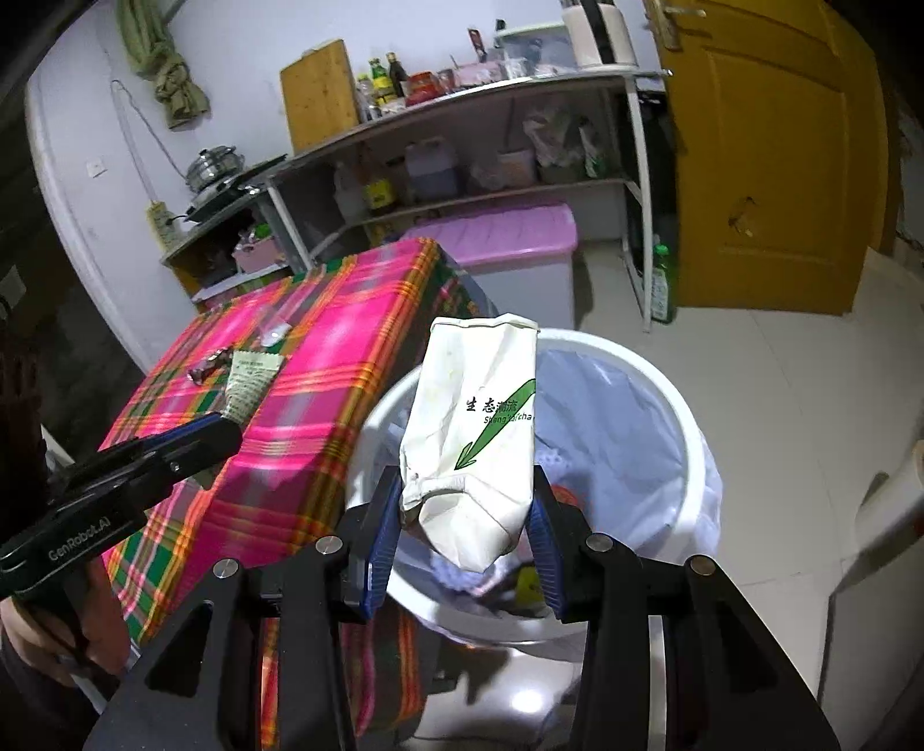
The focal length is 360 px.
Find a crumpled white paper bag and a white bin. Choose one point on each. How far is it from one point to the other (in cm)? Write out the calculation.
Crumpled white paper bag: pixel (477, 428), depth ≈ 11.8 cm
White bin: pixel (690, 428), depth ≈ 19.6 cm
Offset across the image ≈ 14.5 cm
Depth offset = 19.6 - 11.8 = 7.8 cm
Straight-line distance = √(offset across the image² + depth offset²) = √(14.5² + 7.8²) = 16.5 cm
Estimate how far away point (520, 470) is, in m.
0.106
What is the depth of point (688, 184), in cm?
67.7
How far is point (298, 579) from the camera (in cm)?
6.3
